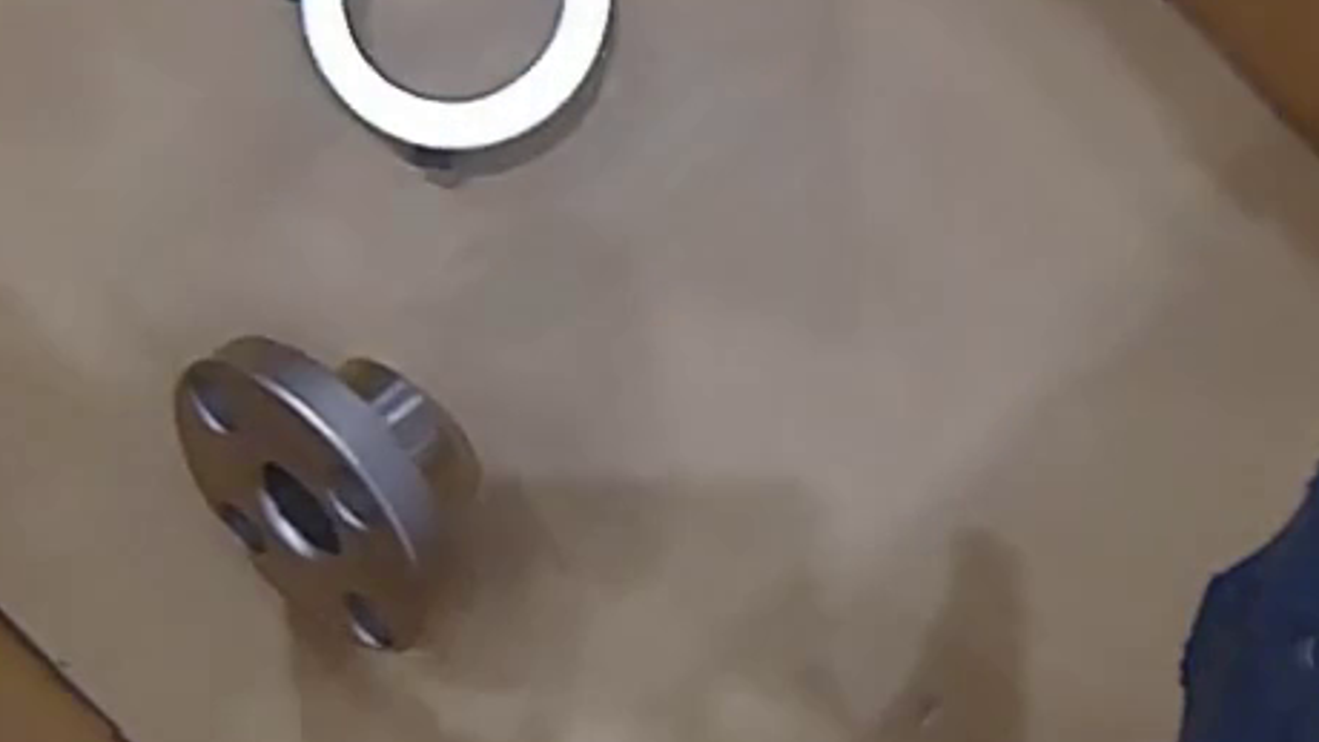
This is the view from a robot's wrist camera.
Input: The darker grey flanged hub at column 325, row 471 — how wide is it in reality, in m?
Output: 0.048
